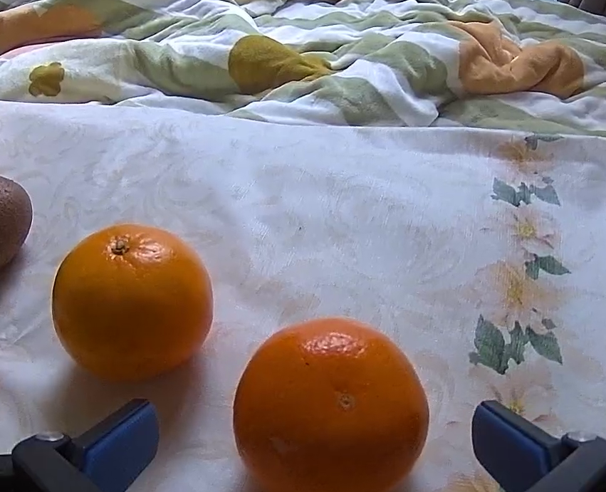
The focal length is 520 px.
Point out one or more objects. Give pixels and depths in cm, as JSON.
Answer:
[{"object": "orange", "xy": [330, 414], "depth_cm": 12.4}]

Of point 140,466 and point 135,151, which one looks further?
point 135,151

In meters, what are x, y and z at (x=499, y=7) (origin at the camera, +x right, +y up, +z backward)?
(0.374, 0.465, -0.900)

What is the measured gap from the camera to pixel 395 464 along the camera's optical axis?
12.7 centimetres

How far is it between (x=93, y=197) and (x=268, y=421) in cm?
17.8

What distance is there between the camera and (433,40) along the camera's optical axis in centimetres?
67.2

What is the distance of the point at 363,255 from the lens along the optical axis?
8.77 inches

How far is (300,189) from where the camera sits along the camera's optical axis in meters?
0.255

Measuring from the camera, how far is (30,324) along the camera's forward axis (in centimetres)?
20.2

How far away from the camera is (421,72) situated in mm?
634

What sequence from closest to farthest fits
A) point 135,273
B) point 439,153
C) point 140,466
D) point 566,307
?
point 140,466 → point 135,273 → point 566,307 → point 439,153

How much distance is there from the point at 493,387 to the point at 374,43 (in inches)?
26.58

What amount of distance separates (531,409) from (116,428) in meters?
0.136

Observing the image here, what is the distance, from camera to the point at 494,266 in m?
0.215

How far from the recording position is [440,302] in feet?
0.667

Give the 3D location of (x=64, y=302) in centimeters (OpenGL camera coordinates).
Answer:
(-8.1, -1.8, -16.6)

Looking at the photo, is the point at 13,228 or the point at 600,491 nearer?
the point at 600,491

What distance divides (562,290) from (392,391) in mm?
118
